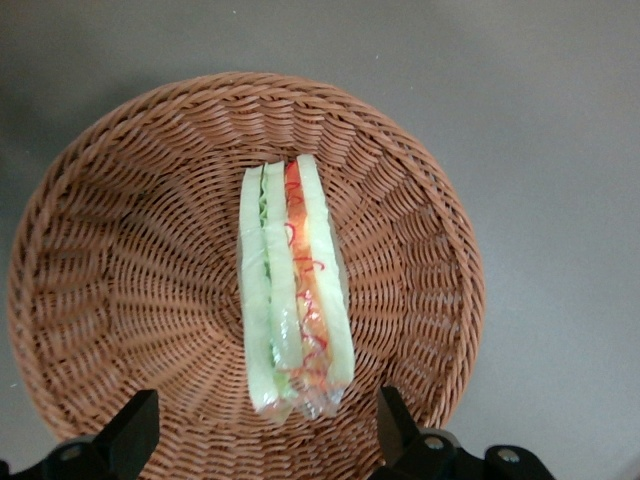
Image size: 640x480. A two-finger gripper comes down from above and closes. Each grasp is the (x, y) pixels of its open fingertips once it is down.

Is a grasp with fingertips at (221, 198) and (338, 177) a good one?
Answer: No

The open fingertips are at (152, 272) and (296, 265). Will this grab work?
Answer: No

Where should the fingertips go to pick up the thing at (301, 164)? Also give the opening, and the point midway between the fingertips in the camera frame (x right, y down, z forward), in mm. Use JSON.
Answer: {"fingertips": [[209, 331], [378, 294]], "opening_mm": 86, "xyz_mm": [-14, 34, 194]}

